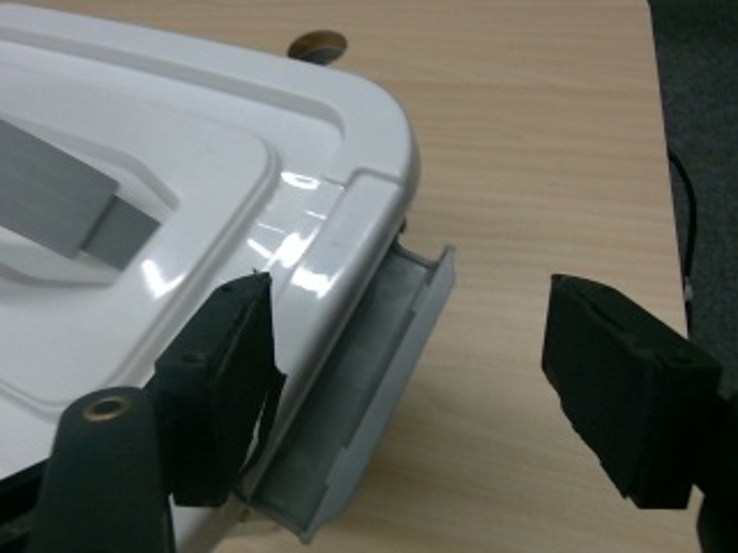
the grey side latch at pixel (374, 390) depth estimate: 0.148 m.
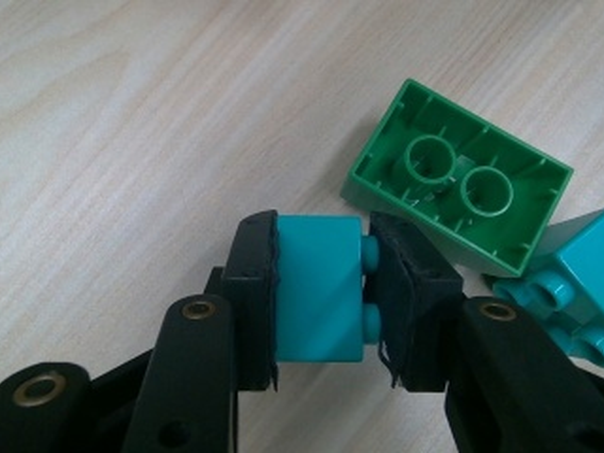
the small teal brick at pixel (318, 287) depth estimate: 0.086 m.
